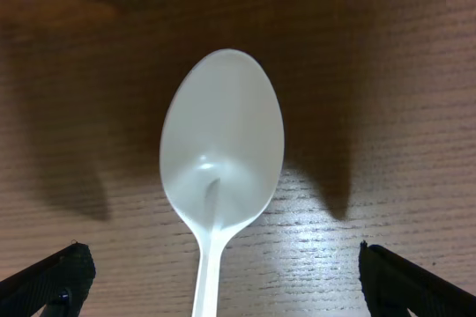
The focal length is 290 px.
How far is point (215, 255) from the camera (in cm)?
11.4
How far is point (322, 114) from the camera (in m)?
0.093
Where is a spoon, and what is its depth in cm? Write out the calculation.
Location: (221, 146)
Edges: (162, 183), (276, 183)
Span in the image = 276 - 162 = 114 px
Real span ~ 3.7 cm
Distance from the camera = focal length * real span / span in the image = 290 * 3.7 / 114 = 9.4 cm
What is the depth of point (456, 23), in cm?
8.2
